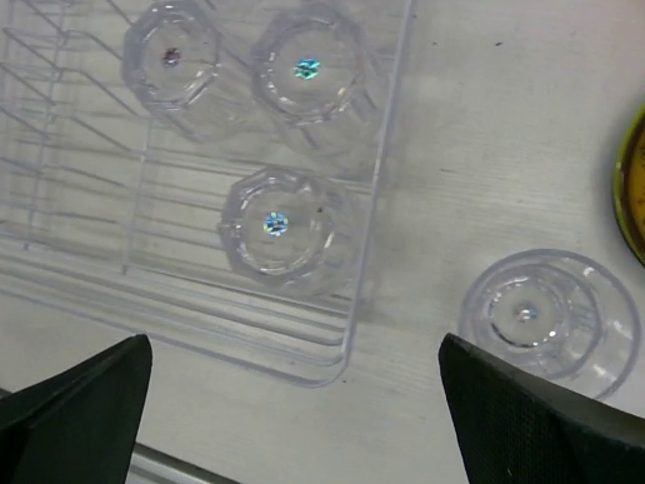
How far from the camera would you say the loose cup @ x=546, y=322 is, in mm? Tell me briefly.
Somewhere near 324 millimeters.
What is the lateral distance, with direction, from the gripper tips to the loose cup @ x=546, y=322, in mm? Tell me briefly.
Should be 167 millimeters to the right.
